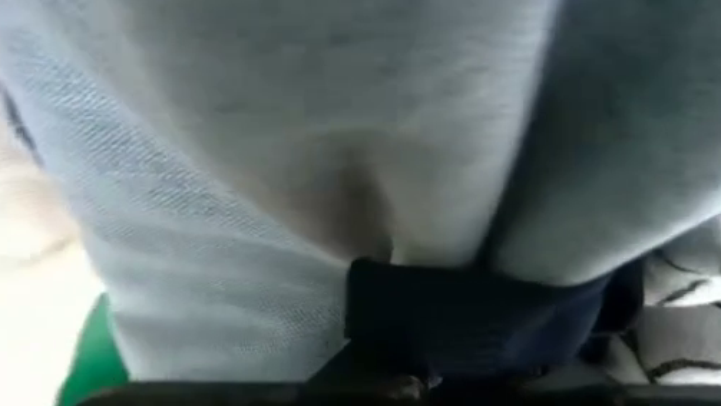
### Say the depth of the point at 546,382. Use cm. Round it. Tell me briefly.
The camera sees the point at 546,382 at a depth of 6cm.

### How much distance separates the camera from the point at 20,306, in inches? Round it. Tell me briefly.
In this image, the depth of the point at 20,306 is roughly 6in.

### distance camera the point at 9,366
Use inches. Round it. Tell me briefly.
Looking through the camera, the point at 9,366 is about 7in away.

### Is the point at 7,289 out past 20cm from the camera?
no

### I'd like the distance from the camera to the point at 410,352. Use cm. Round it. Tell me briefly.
Relative to the camera, the point at 410,352 sits at a depth of 7cm.

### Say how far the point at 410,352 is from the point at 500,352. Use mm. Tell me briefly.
The estimated distance from the point at 500,352 to the point at 410,352 is 13mm.

